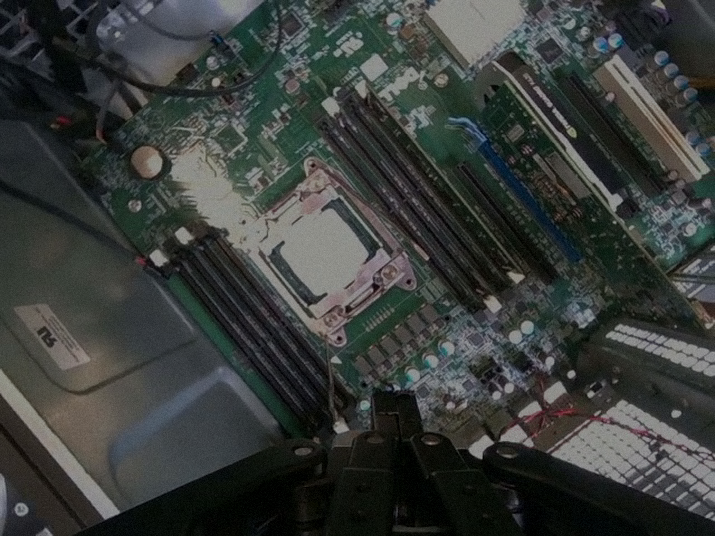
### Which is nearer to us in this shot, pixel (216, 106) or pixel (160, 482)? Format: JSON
{"result": "pixel (160, 482)"}

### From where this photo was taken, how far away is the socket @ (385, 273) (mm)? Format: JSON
{"result_mm": 266}

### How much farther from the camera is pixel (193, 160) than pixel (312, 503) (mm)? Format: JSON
{"result_mm": 178}

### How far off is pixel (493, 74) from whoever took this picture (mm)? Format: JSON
{"result_mm": 208}

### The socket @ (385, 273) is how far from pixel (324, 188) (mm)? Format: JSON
{"result_mm": 63}

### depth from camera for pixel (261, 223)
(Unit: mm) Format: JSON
{"result_mm": 269}

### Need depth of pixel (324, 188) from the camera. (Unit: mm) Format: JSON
{"result_mm": 264}

